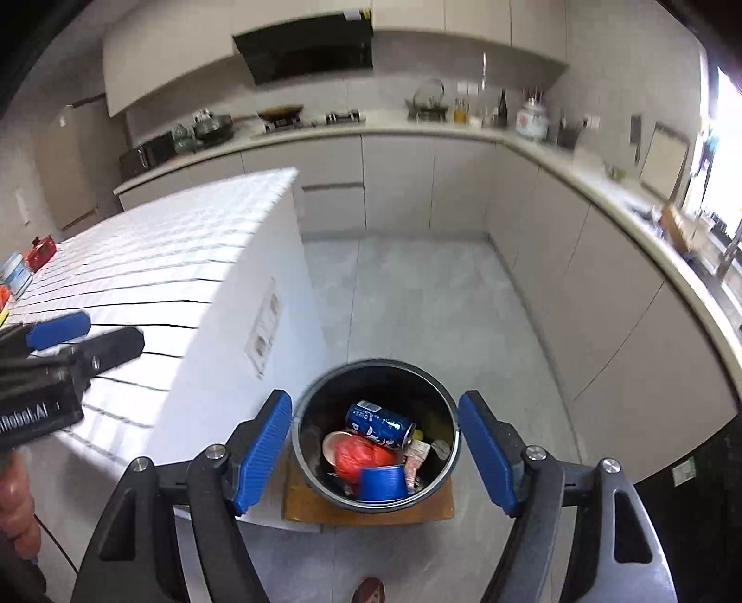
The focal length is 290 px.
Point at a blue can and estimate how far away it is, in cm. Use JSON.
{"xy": [378, 420], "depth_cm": 46.3}
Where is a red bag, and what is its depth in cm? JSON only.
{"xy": [360, 457], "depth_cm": 42.3}
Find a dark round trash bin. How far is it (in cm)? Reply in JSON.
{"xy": [376, 364], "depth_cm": 44.1}
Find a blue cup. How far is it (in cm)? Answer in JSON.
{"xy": [383, 483], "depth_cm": 37.1}
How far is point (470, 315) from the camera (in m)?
1.446
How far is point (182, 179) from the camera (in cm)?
151.4
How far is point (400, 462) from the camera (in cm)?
44.8
